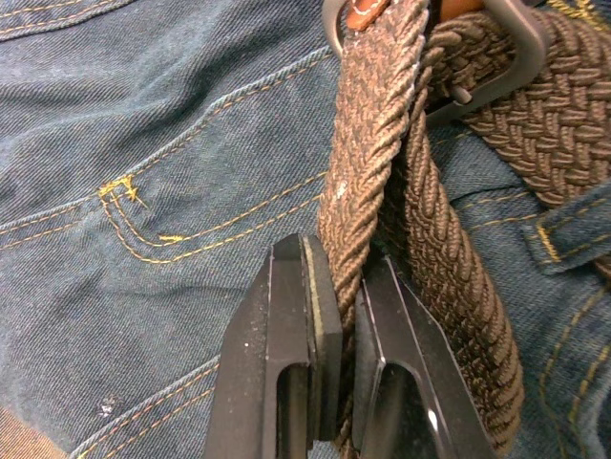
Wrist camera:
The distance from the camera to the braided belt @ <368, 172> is 71 mm.
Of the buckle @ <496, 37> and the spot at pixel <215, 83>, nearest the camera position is the buckle @ <496, 37>.
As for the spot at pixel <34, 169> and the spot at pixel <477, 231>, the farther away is the spot at pixel <34, 169>.
